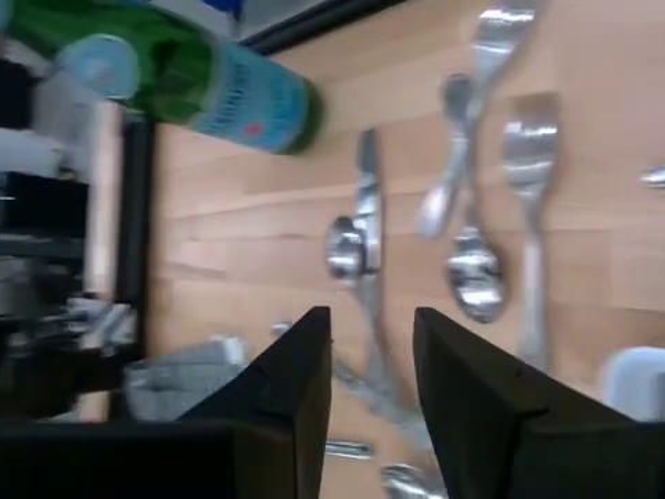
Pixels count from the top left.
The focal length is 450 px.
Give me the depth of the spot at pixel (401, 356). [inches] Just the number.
14.0
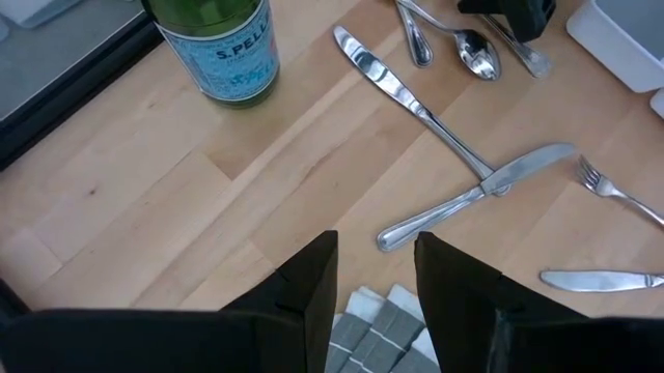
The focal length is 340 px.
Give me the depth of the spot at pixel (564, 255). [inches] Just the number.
12.6
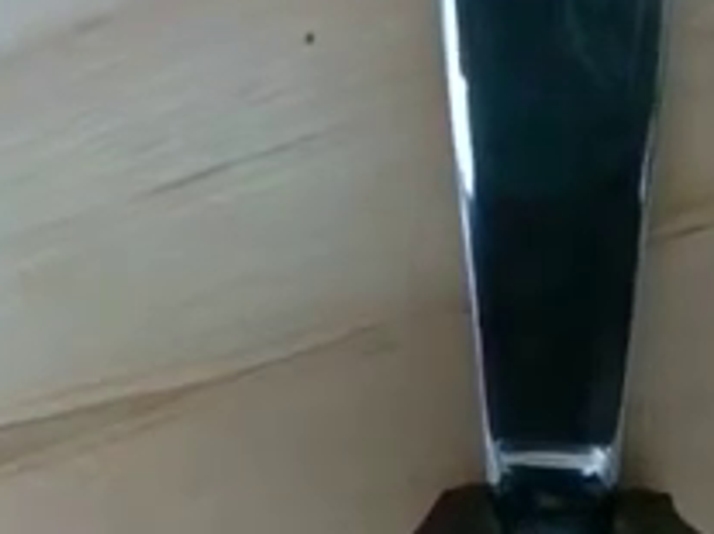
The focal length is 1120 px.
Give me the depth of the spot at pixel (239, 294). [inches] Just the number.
3.8
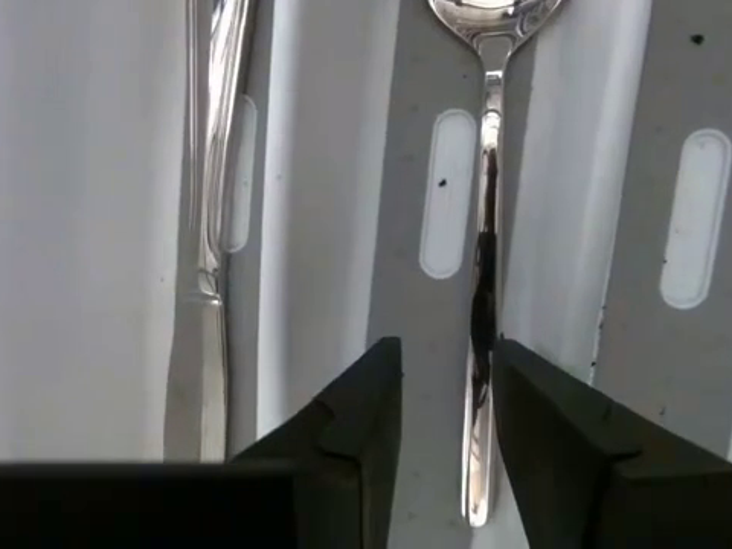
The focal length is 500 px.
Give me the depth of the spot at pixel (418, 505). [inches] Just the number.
5.4
